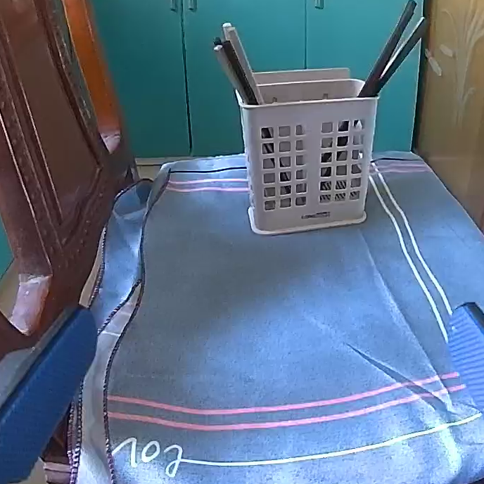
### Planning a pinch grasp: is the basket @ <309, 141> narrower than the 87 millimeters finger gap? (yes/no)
no

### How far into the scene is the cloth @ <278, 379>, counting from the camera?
310 millimeters

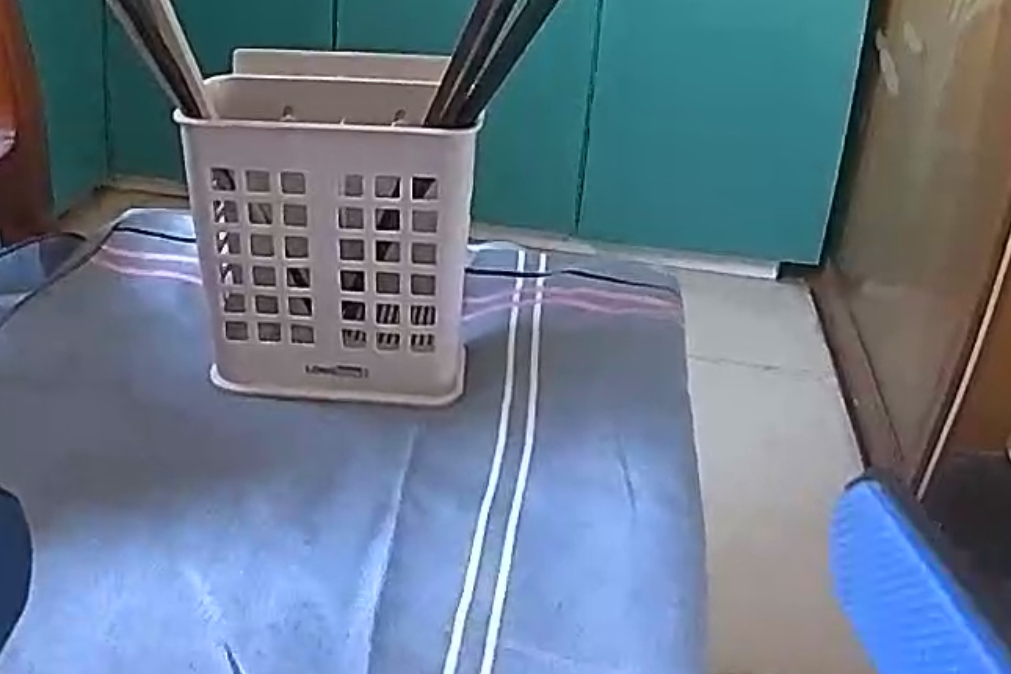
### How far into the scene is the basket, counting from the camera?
457 millimeters

